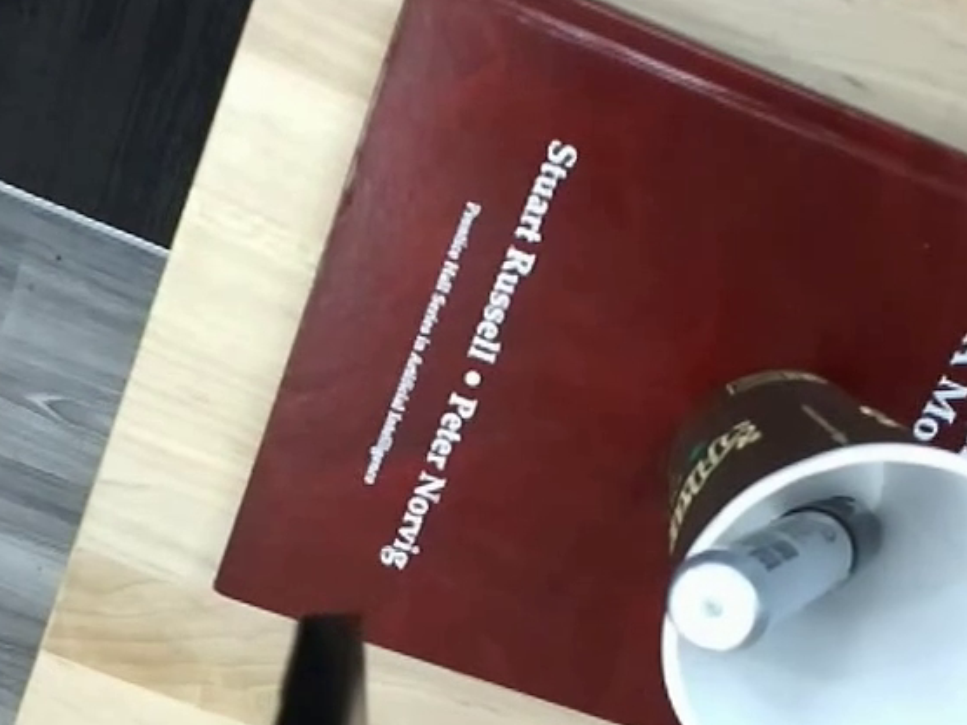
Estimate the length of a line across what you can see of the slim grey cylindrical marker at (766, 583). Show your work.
True size ≈ 1.9 cm
Endpoints: (745, 534), (782, 619)
Apparent size = √((782 - 745)² + (619 - 534)²) = 93 px
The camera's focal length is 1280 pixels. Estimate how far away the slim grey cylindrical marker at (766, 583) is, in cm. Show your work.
Distance from the camera = focal length · true size / apparent size = 1280 · 1.9 / 93 = 26.2 cm
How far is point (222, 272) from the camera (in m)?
0.390
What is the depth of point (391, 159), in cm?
34.1
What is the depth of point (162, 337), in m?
0.398
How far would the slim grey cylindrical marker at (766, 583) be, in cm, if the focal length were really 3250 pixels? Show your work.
Distance from the camera = focal length · true size / apparent size = 3250 · 1.9 / 93 = 66.4 cm
